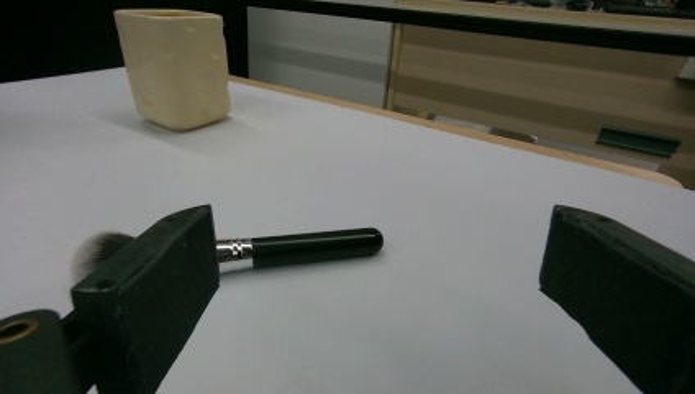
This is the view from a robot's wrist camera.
Suppose this photo were printed on window glass so it reads correctly from indoors. Seen from outdoors, is the cup to the right or left of the black round-ended handle?
right
Which way, left or right in the image, would the cup be shoved if the black round-ended handle were pushed straight into it?
left
